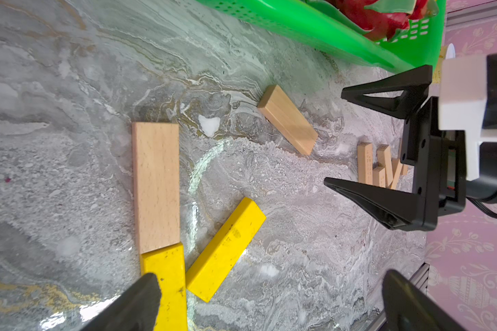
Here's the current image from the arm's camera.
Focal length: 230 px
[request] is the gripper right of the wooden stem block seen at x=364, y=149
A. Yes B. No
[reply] B.
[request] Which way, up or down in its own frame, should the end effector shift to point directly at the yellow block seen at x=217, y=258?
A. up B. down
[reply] B.
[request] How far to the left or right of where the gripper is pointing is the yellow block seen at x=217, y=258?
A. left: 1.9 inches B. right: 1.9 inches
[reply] A.
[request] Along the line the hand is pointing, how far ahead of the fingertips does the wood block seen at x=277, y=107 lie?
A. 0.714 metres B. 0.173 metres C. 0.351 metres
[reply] B.
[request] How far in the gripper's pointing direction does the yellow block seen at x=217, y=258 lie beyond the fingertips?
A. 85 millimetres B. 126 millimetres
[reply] A.
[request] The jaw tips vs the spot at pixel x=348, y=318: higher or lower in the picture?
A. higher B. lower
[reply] A.
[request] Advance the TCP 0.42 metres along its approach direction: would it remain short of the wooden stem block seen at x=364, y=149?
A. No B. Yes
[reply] A.
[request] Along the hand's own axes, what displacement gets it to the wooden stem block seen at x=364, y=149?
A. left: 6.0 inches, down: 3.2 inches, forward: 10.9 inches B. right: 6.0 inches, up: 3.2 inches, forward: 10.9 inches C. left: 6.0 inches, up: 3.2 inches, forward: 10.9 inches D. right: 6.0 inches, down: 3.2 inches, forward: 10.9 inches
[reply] D.
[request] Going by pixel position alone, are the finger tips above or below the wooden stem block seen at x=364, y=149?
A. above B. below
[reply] B.
